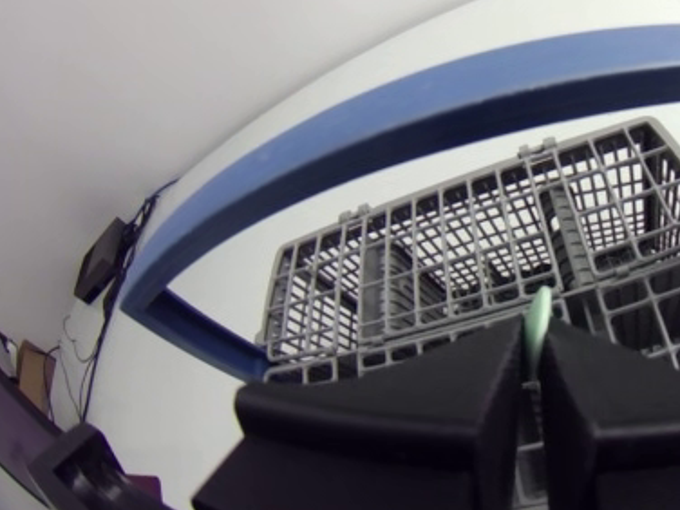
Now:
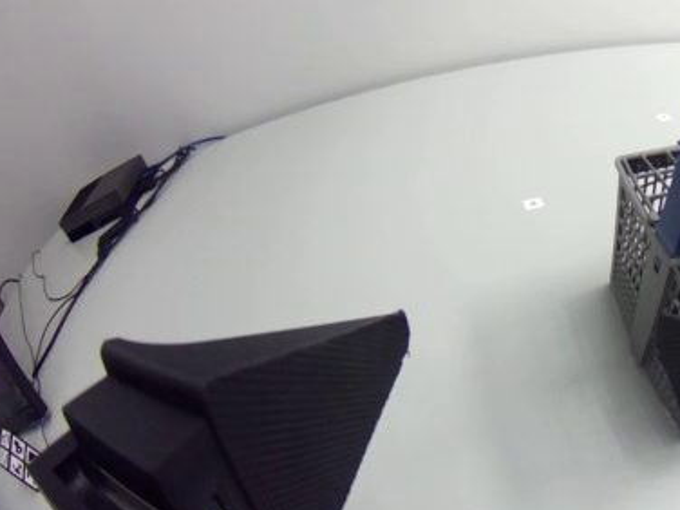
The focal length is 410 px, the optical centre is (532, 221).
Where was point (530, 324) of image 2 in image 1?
hidden
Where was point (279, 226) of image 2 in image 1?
[200, 278]
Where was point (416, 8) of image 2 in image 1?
[287, 17]
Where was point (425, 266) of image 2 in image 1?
hidden
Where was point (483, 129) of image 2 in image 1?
hidden
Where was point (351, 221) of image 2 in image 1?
[240, 268]
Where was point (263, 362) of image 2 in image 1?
on the gripper
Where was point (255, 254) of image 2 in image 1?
hidden
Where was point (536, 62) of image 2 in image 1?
[421, 31]
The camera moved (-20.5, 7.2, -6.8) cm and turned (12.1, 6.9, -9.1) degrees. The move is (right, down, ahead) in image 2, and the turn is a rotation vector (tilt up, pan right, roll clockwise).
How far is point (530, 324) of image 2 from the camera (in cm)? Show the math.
Same point in image 1: hidden, so can't triangulate
Depth: about 30.0 cm
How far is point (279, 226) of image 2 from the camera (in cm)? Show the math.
Same point in image 1: (200, 278)
Lens distortion: too large to triangulate
Depth: about 39.7 cm
